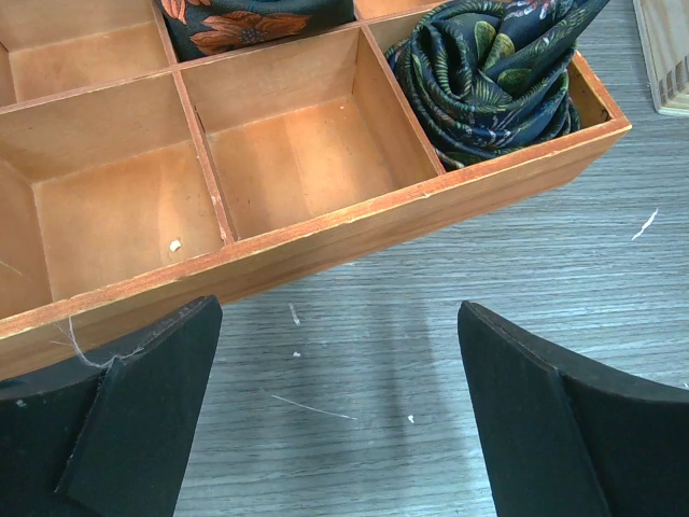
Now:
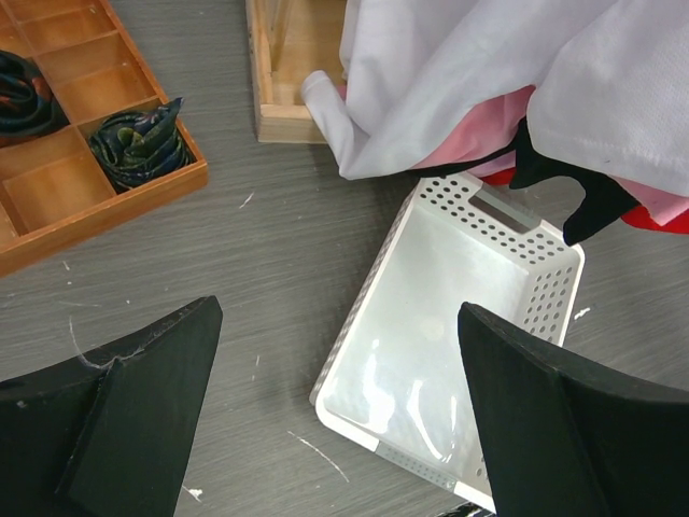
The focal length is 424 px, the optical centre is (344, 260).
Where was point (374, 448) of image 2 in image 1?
out of view
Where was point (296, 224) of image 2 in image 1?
out of view
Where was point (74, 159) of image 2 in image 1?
[330, 108]
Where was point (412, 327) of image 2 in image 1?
out of view
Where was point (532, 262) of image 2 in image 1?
out of view
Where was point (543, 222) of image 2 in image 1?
out of view
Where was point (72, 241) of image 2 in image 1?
[317, 266]
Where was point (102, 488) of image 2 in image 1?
on the gripper
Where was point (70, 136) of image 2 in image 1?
[346, 50]
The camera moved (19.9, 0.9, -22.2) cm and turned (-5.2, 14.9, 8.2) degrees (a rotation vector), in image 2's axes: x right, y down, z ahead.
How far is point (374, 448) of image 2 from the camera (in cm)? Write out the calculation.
In image 1: out of view, so can't triangulate
Depth by eye ≈ 35.0 cm
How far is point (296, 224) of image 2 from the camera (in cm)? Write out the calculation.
In image 1: out of view, so can't triangulate
Depth by eye ≈ 47.6 cm
